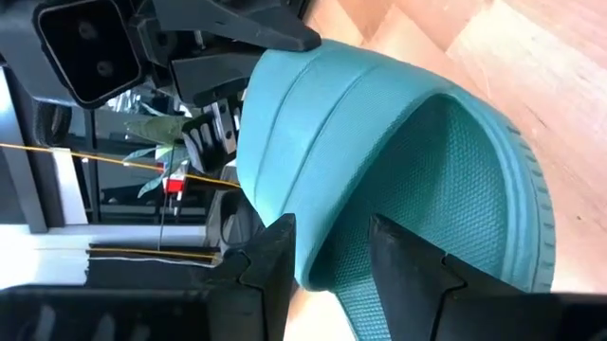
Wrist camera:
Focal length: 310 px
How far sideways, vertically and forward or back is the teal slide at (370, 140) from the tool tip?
1.0 cm right, 3.3 cm up and 0.3 cm back.

